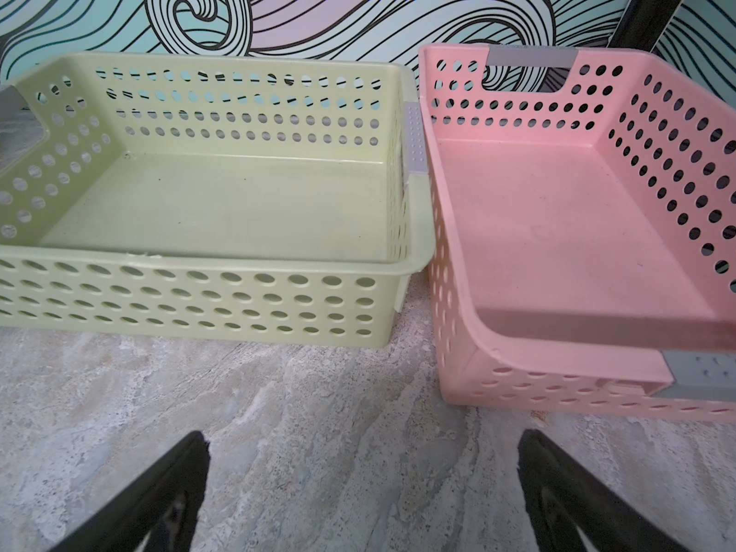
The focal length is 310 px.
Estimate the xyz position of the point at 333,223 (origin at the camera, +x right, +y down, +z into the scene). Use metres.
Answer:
(-0.028, -0.041, 0.255)

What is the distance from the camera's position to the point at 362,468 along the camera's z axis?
0.512 ft

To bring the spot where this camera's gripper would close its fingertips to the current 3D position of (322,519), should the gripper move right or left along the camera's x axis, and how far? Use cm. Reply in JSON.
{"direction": "left", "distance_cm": 1.8}

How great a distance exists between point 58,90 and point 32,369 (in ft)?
0.679

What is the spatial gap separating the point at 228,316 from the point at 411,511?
0.127 m

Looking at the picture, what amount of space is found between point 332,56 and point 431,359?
356 millimetres

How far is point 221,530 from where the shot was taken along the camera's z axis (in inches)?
5.50

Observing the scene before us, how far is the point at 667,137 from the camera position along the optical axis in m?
0.256

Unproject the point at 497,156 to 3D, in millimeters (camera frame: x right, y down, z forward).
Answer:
(133, -115, 319)

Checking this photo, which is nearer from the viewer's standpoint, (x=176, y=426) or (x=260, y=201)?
(x=176, y=426)

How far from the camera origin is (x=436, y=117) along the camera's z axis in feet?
1.050

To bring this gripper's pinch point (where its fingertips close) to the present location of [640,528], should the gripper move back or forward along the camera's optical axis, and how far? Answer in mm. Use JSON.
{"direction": "back", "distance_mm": 32}

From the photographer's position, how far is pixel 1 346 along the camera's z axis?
18.7 cm

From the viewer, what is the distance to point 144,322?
0.178 meters

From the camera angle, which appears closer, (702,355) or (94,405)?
(702,355)

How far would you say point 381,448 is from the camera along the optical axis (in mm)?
162

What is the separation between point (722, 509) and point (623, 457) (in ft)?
0.140

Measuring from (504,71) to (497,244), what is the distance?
26.3cm

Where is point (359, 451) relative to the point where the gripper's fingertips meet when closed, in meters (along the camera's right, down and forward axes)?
(-0.002, 0.035, 0.065)

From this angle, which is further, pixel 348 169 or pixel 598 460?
pixel 348 169

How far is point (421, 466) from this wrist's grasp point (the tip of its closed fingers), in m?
0.080

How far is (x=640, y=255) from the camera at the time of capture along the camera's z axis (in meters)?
0.243

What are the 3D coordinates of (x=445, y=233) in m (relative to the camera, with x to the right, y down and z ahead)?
(0.034, -0.018, 0.137)

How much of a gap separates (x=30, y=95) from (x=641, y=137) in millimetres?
504

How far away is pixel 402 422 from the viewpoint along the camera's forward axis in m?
0.170

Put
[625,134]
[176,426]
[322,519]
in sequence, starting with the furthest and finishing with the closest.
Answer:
[625,134] > [176,426] > [322,519]

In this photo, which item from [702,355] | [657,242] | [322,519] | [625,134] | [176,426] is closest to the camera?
[702,355]
